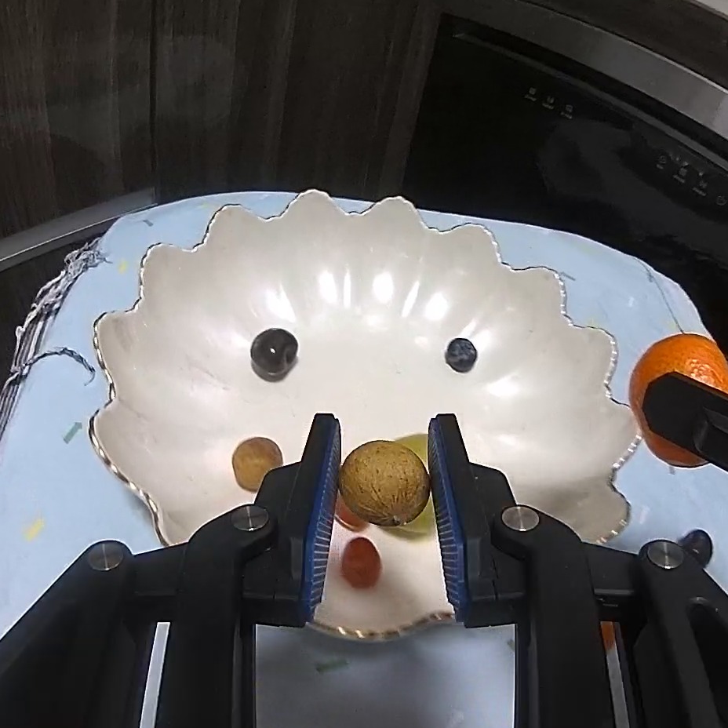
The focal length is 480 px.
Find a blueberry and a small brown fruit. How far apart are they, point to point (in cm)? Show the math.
Blueberry: at (273, 351), depth ≈ 27.1 cm
Small brown fruit: at (382, 482), depth ≈ 11.1 cm
Gap across the image ≈ 6.4 cm
Depth gap = 27.1 - 11.1 = 16.0 cm
Distance = √(gap across the image² + depth gap²) = √(6.4² + 16.0²) = 17.2 cm
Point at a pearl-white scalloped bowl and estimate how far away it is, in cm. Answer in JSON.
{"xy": [373, 290], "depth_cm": 33.8}
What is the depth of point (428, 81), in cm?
65.6
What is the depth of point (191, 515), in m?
0.182
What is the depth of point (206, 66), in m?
0.459
